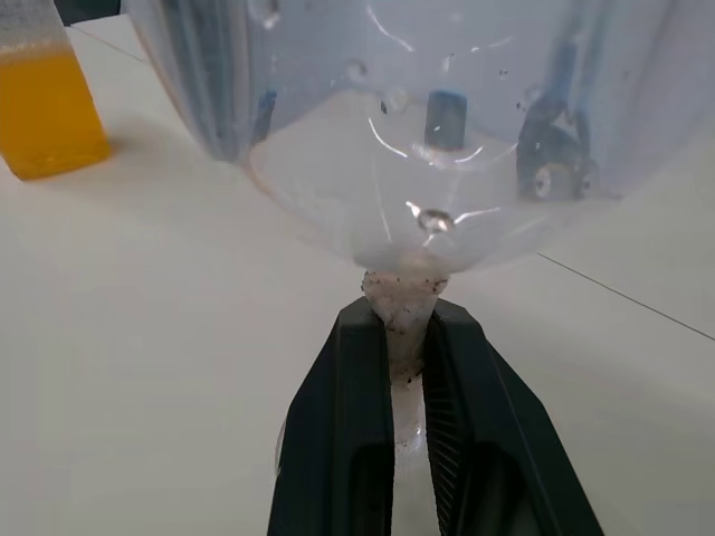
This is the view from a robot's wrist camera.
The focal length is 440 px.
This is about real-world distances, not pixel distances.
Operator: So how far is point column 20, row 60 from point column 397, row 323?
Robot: ~10.0 inches.
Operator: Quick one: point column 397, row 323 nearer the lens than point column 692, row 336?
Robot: Yes.
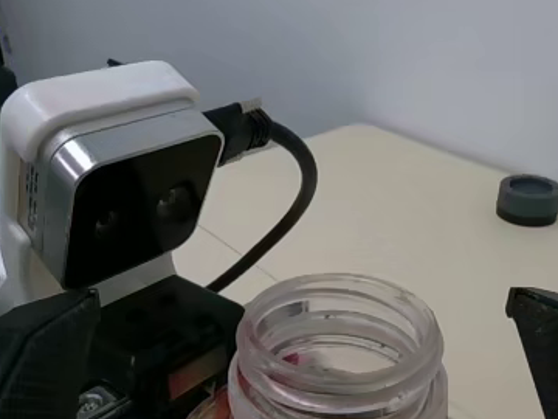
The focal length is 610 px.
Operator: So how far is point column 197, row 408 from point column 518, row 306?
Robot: ~3.4 inches.
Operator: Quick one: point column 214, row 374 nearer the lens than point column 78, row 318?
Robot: No.
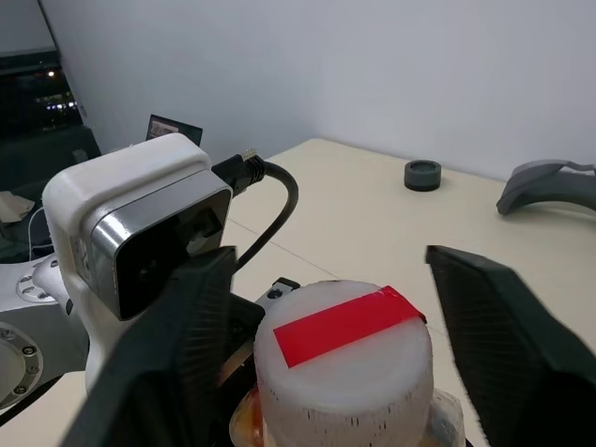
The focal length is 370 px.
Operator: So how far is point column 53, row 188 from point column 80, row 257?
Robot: ~0.8 inches.
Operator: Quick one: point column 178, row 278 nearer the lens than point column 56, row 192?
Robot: Yes.
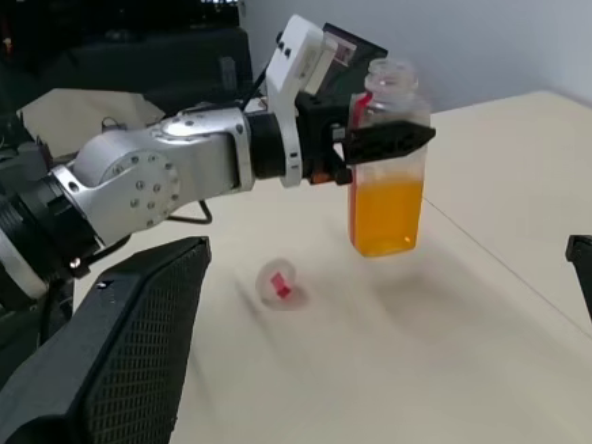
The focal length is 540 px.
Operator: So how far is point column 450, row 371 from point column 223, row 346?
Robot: ~7.0 inches.
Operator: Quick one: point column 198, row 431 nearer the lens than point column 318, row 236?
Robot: Yes.
